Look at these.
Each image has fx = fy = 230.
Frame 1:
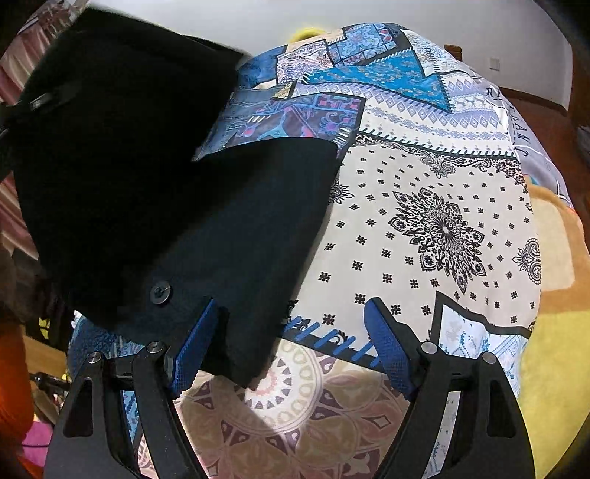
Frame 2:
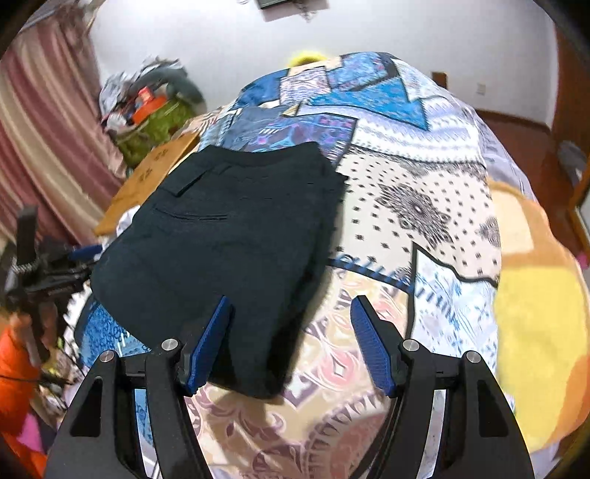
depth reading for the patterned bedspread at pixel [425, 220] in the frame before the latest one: 16.3 cm
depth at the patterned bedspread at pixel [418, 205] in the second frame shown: 23.8 cm
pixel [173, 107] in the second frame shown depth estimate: 135.8 cm
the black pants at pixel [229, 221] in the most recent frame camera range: 17.8 cm
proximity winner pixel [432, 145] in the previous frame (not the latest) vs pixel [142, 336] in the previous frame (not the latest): pixel [142, 336] in the previous frame (not the latest)
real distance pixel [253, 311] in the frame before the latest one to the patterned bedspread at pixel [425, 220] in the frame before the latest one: 14.7 cm
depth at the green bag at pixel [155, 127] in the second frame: 126.0 cm
